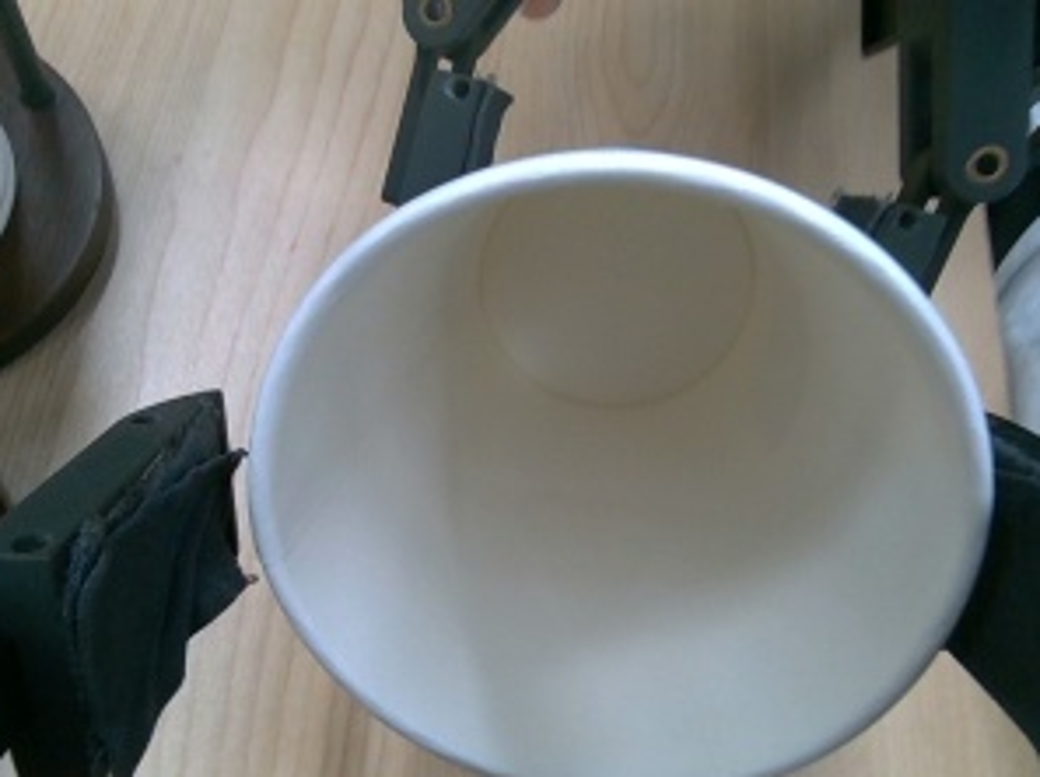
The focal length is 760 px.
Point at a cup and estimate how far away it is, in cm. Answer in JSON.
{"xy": [625, 491], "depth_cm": 11.1}
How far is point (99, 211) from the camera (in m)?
0.192
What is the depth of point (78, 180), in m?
0.191
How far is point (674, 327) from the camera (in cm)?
11.9
